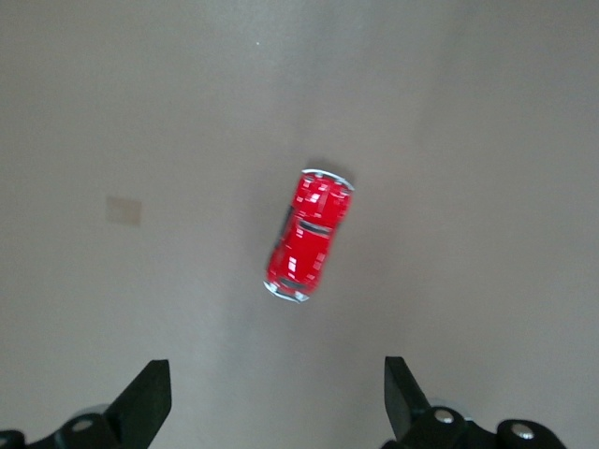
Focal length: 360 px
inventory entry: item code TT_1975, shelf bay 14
Work out how far the red beetle toy at (311, 236) is from point (542, 156). Answer in cm. 20.2
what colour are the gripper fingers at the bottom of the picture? black
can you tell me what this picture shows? a small red toy car with silvery bumpers sits on a plain grey surface, seen from above with two black gripper fingers at the bottom edge.
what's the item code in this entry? the item code is TT_1975.
What is the depth value of the red beetle toy at (311, 236) in cm? 28.8
How much distance separates the camera from point (62, 202) in cm? 30.0
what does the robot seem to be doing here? reaching to pick something up
